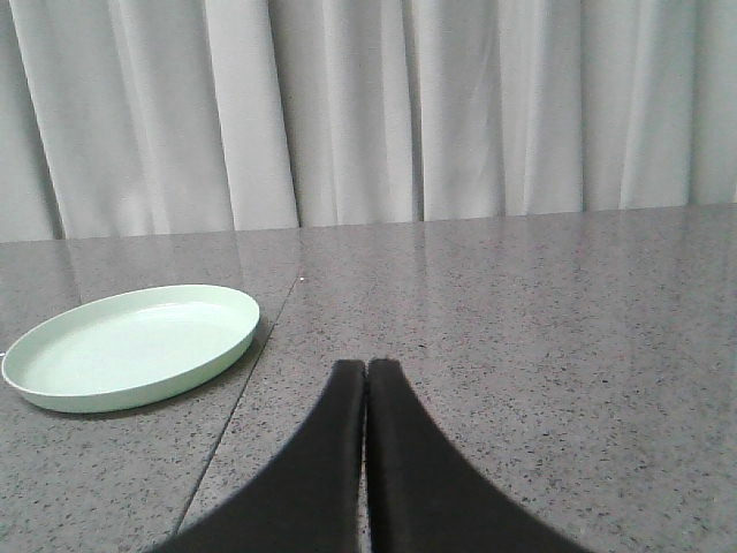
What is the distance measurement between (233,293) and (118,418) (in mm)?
165

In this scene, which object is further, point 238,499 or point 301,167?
point 301,167

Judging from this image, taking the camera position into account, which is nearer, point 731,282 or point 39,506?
point 39,506

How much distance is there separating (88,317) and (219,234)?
0.287 metres

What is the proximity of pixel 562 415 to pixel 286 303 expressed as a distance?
276mm

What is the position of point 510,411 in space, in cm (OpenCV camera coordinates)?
(8.7, 9.2, 34.2)

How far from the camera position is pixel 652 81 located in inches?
27.62

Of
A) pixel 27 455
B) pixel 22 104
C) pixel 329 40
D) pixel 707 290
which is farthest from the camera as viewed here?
pixel 22 104

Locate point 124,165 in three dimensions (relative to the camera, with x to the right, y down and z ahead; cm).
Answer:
(-32.8, -12.7, 78.8)

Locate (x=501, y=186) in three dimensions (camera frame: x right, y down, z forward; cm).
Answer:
(18.5, -9.7, 77.0)

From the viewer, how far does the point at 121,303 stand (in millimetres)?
520

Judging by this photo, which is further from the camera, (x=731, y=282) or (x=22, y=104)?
(x=22, y=104)

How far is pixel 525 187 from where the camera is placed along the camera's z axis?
2.475ft

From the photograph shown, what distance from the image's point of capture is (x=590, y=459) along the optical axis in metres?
0.299

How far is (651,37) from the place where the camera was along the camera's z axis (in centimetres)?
68.6

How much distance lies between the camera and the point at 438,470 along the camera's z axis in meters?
0.076

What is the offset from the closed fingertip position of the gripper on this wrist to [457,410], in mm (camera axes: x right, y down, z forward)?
(56, 63, 226)

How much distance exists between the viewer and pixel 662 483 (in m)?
0.278

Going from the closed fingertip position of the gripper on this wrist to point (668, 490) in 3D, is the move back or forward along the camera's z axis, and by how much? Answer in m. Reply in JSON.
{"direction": "forward", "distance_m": 0.153}

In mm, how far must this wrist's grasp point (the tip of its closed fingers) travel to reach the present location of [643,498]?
216

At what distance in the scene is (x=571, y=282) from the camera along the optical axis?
0.527 metres

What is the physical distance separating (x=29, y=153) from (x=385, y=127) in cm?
48.4

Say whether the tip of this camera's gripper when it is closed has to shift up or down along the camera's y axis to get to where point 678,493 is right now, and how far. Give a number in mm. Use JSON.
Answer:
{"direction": "down", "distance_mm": 82}

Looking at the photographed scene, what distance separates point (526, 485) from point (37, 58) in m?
0.750

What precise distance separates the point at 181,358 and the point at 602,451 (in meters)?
0.297

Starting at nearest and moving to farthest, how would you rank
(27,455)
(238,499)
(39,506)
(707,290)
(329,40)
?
1. (238,499)
2. (39,506)
3. (27,455)
4. (707,290)
5. (329,40)

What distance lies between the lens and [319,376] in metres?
0.398
